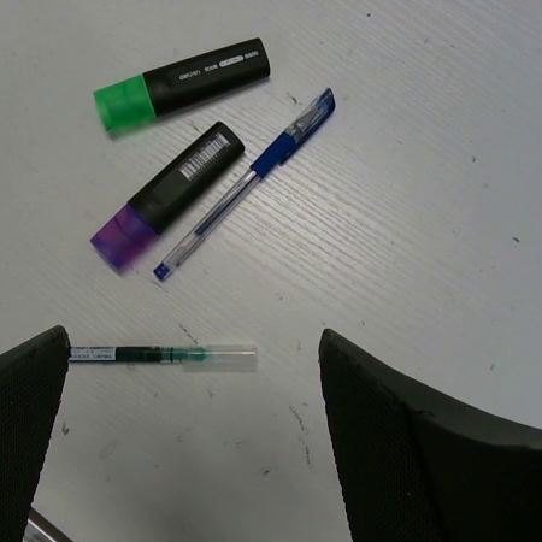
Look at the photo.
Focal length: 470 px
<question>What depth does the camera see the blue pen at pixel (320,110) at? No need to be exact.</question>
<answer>0.27 metres</answer>
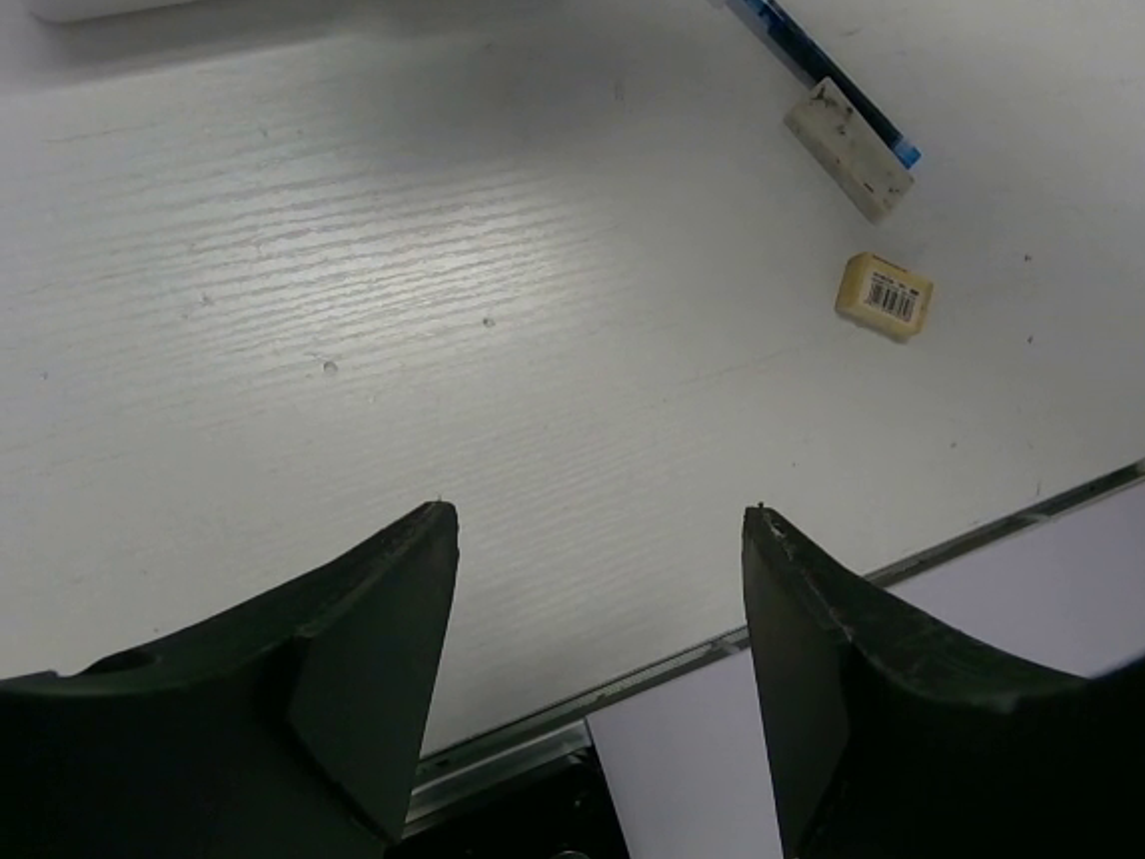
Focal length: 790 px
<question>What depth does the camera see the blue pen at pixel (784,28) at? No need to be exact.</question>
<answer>0.30 metres</answer>
